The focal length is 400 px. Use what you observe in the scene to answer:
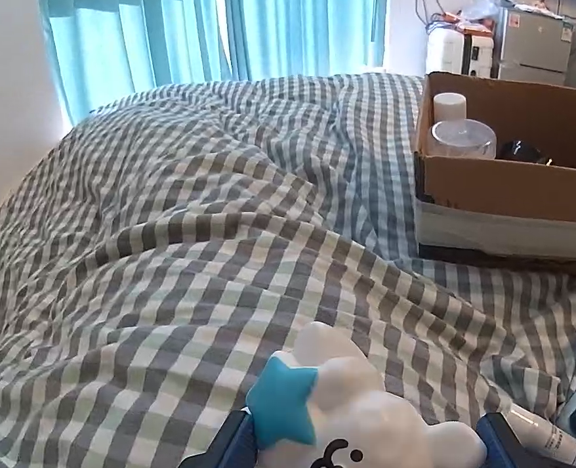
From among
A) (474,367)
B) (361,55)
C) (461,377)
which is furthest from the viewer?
(361,55)

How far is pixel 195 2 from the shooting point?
1673 mm

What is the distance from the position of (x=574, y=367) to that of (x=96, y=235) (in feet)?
1.412

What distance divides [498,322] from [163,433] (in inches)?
9.62

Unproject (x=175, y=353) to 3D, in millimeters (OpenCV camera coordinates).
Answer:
(-48, 47, 158)

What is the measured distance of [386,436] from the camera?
9.0 centimetres

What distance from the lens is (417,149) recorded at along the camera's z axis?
0.919ft

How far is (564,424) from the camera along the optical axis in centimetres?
18.7

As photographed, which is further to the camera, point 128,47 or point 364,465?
point 128,47

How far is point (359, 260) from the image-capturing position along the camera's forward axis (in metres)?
0.271

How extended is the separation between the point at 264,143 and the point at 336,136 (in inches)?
3.80

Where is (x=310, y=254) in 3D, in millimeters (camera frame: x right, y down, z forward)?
(13, 12, 238)

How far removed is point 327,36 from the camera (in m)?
2.256

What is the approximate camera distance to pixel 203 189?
1.047 feet

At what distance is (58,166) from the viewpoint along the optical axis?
54.0 centimetres

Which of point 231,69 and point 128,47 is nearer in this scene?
point 128,47

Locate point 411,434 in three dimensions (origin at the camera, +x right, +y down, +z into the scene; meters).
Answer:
(0.031, 0.051, 0.091)

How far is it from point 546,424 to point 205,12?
2.179 metres

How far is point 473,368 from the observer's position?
0.230 metres

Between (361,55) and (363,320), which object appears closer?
(363,320)

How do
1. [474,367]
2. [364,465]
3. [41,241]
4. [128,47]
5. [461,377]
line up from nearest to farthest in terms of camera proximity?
[364,465], [461,377], [474,367], [41,241], [128,47]

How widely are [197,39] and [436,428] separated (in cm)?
199.9
